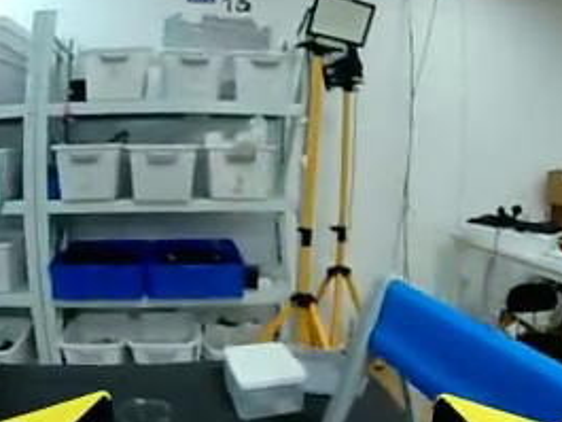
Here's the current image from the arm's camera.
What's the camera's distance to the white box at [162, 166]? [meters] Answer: 1.728 m.
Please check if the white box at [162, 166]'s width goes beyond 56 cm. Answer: Nope.
